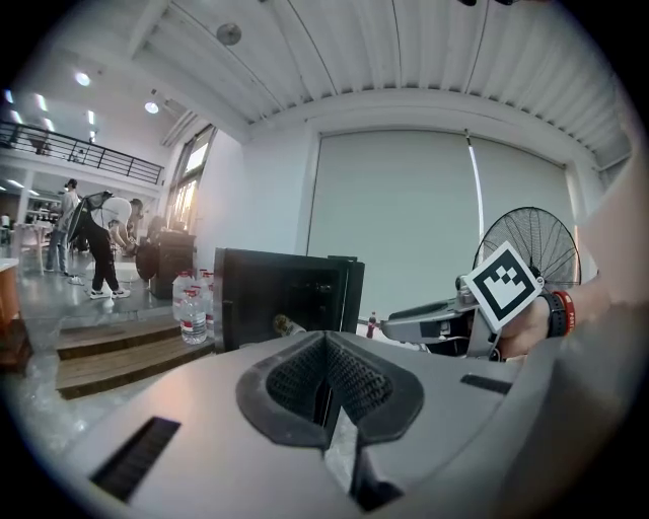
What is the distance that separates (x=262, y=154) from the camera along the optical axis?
1880 millimetres

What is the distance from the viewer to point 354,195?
1649 mm

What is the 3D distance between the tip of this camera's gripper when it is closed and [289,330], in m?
0.59

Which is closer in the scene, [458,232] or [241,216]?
[458,232]

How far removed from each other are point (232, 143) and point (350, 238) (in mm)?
2752

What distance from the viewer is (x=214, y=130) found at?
10.374 feet

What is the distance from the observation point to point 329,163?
1.77 meters

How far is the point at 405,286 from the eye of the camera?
4.717 feet

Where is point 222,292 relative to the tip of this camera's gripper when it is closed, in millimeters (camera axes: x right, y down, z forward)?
(-229, 23, 187)

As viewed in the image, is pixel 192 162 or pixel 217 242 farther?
pixel 192 162

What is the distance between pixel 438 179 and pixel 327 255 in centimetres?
149.5

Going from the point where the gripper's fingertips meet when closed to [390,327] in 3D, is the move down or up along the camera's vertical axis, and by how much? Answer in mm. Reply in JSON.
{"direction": "down", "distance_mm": 39}

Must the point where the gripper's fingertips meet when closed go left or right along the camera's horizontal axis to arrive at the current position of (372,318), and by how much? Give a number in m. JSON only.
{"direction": "right", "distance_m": 0.420}

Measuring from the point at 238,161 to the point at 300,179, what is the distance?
1363 millimetres

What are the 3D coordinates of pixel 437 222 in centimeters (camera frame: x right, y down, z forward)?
(114.0, -35.2, 134.1)

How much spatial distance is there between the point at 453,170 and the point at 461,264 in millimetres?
1018

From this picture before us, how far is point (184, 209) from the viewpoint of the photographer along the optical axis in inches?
132.10

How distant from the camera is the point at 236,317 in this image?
0.32 meters

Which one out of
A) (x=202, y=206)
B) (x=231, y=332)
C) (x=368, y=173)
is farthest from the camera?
(x=202, y=206)

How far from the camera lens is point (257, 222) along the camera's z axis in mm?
1816

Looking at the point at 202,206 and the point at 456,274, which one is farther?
the point at 202,206

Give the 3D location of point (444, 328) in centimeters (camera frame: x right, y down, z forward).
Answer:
(14.1, 8.4, 14.5)

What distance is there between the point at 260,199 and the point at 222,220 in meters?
0.82

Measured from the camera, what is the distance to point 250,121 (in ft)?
6.12

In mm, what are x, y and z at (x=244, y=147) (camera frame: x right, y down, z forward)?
(-1293, -1791, 2043)

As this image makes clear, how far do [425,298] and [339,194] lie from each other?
146.1 cm

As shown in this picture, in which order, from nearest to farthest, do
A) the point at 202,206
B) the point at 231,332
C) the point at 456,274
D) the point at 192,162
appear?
1. the point at 231,332
2. the point at 456,274
3. the point at 202,206
4. the point at 192,162
